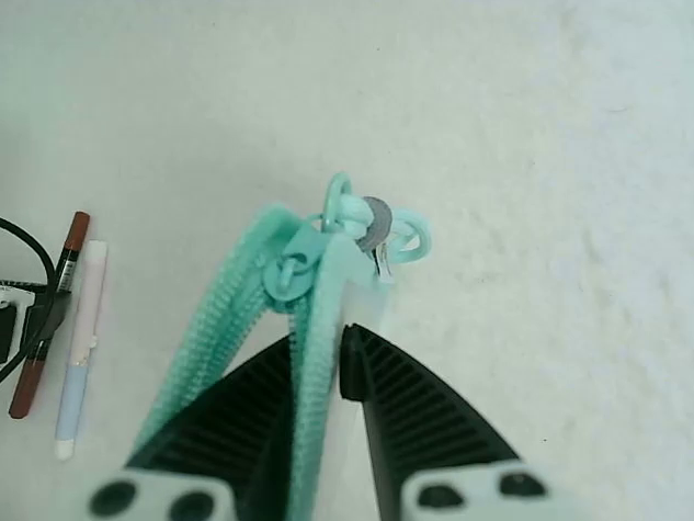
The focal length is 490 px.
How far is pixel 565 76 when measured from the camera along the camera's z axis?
0.878 feet

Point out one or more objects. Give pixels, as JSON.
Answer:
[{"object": "pouch", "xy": [225, 338]}]

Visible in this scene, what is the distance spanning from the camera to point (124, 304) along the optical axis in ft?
1.024

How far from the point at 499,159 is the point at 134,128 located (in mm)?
224

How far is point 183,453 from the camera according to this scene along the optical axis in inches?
3.56

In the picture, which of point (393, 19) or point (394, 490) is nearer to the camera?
point (394, 490)

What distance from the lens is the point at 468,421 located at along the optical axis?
0.316 ft

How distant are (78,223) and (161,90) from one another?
98mm

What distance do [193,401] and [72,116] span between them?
29.1 centimetres

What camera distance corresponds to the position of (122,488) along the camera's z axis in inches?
3.10

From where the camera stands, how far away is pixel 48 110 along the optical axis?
0.328 m

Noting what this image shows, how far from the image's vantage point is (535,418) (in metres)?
0.263

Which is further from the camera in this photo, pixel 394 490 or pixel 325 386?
pixel 325 386

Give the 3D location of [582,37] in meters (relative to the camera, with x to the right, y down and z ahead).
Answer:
(0.128, -0.121, 0.267)

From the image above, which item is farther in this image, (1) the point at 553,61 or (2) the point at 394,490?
(1) the point at 553,61

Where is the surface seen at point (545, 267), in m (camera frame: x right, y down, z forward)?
(0.107, 0.004, 0.265)

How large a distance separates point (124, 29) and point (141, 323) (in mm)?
187

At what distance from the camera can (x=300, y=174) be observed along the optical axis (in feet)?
0.965
